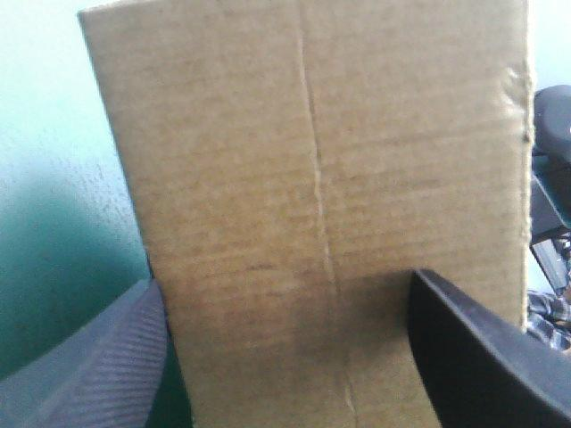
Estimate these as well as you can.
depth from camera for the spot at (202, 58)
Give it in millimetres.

Approximately 102 millimetres

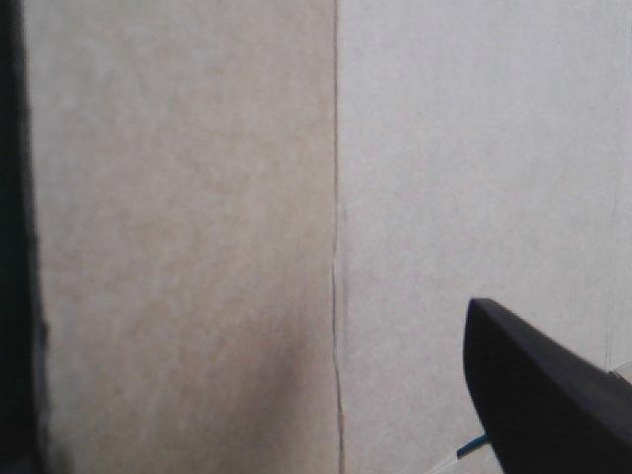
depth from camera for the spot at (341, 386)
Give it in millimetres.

Approximately 168 millimetres

